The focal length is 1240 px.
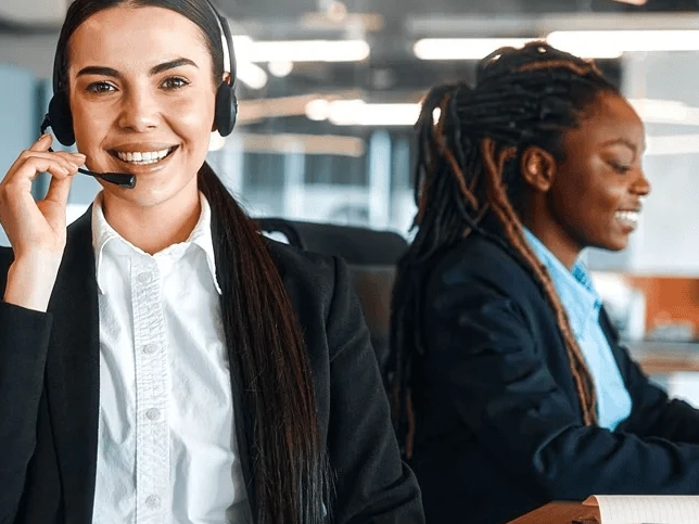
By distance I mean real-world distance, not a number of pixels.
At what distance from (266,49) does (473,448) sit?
2804 mm

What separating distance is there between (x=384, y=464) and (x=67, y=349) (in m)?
0.39

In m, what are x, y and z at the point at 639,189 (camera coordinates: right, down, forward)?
(0.50, -0.12, 2.12)

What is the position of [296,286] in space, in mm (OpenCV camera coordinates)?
(-64, 31, 1520)

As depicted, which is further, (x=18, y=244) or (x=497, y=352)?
(x=497, y=352)

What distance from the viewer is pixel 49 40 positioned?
3.67 meters

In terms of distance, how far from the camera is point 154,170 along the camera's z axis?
146 cm

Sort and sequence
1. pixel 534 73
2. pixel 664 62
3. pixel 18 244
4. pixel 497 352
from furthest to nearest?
1. pixel 664 62
2. pixel 534 73
3. pixel 497 352
4. pixel 18 244

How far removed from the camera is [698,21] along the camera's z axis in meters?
4.09

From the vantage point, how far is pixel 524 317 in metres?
1.88

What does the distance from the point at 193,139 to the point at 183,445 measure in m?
0.37

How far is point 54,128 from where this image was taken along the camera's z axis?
1.55m

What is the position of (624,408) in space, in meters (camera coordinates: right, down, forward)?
(0.47, 0.25, 2.12)

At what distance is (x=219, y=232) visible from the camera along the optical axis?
4.98 ft

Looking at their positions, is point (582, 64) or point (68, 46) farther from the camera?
point (582, 64)

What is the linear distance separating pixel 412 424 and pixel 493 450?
0.26 metres

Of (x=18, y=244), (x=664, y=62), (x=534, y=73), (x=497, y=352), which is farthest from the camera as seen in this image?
(x=664, y=62)

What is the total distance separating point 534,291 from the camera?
194cm

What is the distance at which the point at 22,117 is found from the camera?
3.51m

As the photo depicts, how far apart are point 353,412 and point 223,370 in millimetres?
163

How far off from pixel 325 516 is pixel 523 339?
1.74ft

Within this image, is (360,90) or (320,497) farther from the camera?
(360,90)

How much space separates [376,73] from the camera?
4.46m
